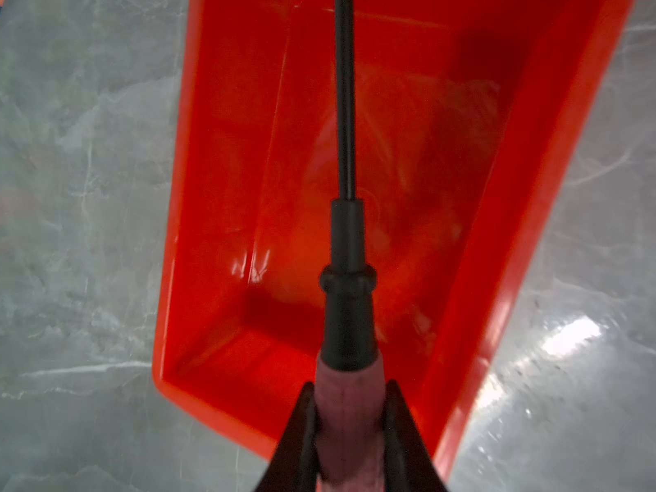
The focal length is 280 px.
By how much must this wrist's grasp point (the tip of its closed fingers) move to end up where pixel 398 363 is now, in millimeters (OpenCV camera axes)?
(36, 11, 57)

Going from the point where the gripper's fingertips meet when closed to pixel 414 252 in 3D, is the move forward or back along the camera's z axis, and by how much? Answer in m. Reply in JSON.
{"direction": "forward", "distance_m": 0.046}

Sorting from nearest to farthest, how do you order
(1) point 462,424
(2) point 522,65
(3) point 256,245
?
(1) point 462,424, (2) point 522,65, (3) point 256,245

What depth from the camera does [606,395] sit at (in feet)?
0.419

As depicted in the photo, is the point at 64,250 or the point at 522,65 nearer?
the point at 522,65

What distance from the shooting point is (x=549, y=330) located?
13.1cm

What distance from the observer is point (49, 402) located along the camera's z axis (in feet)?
0.883

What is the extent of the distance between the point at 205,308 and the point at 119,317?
0.429ft

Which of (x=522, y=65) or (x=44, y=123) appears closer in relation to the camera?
(x=522, y=65)

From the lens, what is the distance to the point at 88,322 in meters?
0.236

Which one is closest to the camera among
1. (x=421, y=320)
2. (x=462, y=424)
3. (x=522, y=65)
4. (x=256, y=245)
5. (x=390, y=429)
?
(x=390, y=429)

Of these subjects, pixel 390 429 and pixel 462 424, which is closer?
pixel 390 429

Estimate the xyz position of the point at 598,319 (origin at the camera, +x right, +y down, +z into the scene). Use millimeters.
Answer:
(125, 32, 124)

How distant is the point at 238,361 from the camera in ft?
0.491

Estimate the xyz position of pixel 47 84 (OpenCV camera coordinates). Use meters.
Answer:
(-0.211, -0.113, 0.211)

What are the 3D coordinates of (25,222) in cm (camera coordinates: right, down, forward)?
(-25.8, -1.9, 24.2)

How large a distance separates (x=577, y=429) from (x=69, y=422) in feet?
1.286

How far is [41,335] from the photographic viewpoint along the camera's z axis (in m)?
0.258

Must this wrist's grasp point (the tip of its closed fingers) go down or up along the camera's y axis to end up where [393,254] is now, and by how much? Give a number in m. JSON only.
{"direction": "up", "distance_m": 0.045}

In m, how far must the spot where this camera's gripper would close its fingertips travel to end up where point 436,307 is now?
0.073

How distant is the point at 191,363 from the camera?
142mm

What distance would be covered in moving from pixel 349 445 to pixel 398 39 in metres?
0.151

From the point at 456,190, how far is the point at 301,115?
0.087 m

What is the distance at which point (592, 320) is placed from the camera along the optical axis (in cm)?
12.5

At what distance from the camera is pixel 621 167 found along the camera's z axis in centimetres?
11.3

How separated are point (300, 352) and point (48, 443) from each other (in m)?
0.309

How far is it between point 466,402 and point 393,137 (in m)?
0.109
